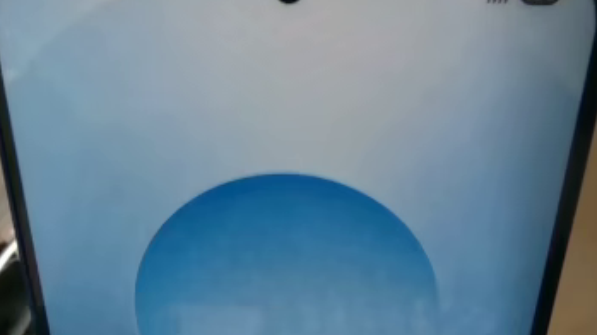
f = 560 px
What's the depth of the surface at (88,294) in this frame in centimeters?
It's about 7.9 cm away.
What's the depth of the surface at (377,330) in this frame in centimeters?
It's about 8.1 cm away.
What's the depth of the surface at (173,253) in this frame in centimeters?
It's about 7.7 cm away.
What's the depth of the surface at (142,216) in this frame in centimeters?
It's about 7.6 cm away.
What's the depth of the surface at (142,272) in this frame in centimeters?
It's about 7.8 cm away.
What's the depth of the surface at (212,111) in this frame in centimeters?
It's about 7.1 cm away.
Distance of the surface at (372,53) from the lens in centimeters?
Estimated at 6.9 cm.
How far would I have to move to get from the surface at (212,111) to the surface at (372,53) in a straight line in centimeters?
Around 2.1 cm, point to point.
